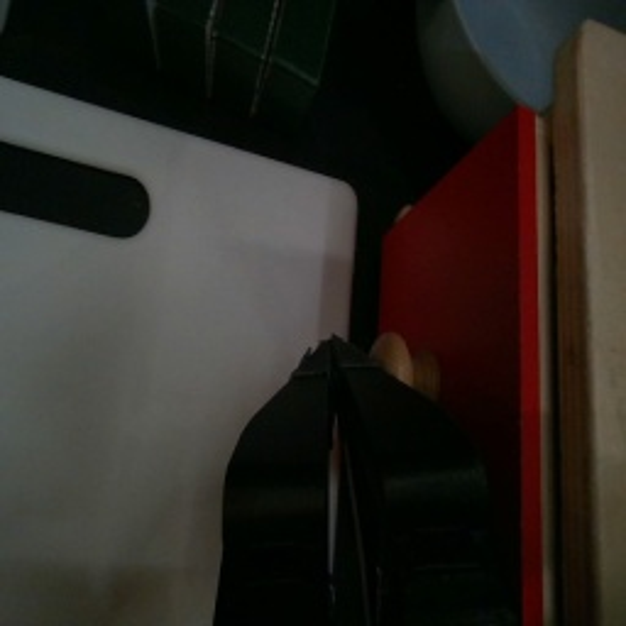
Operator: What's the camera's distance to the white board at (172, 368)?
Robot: Estimated at 15.8 centimeters.
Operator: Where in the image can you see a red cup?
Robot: The camera can't see the red cup from here.
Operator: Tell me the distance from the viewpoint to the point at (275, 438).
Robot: About 8.3 centimeters.
